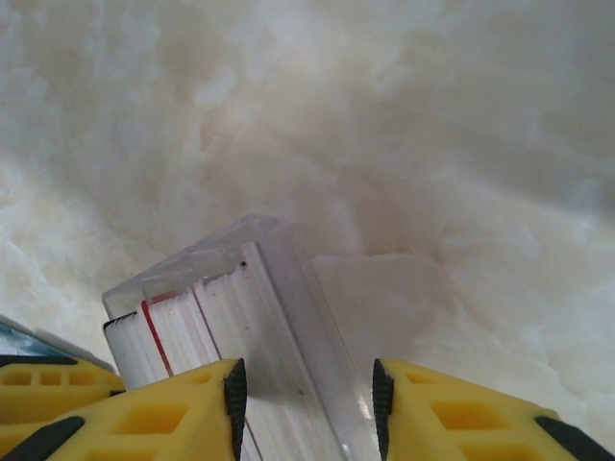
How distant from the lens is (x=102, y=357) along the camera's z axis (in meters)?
0.240

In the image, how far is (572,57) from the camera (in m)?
0.123

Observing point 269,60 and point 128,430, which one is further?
point 269,60

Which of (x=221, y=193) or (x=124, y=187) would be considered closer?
(x=221, y=193)

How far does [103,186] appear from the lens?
8.61 inches

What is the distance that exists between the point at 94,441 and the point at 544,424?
7.1 cm

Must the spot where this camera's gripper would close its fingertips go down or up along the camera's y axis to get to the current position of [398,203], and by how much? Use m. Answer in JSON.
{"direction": "up", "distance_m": 0.048}

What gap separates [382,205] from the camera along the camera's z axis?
0.508ft

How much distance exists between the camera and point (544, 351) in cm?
13.8

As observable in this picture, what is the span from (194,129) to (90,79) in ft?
0.259

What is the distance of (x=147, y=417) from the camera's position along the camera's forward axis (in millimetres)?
70

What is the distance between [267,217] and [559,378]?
0.133 m

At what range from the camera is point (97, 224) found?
8.86 inches

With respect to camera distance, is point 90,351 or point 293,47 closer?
point 293,47

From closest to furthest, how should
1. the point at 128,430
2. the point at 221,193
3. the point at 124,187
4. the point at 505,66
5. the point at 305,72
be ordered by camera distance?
the point at 128,430 → the point at 505,66 → the point at 305,72 → the point at 221,193 → the point at 124,187

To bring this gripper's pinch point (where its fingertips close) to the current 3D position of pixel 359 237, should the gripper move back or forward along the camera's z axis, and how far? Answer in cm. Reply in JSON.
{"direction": "forward", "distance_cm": 6.7}

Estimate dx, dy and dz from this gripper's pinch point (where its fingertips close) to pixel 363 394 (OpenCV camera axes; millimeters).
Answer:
(25, 37, 76)

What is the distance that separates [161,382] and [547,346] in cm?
13.3

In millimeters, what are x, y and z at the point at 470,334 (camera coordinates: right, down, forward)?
(64, 39, 148)

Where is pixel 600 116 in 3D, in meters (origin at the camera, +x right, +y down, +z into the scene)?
(0.095, -0.039, 0.122)

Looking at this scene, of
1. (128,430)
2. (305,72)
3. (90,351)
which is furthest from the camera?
(90,351)

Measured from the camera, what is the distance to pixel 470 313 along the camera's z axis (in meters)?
0.147

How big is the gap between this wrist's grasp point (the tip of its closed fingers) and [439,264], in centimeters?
7.9

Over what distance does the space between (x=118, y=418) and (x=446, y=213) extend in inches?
4.90

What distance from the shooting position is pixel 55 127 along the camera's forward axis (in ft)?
0.750

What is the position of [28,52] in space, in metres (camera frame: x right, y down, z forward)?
(-0.171, -0.112, 0.229)

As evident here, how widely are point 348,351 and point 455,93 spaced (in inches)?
4.52
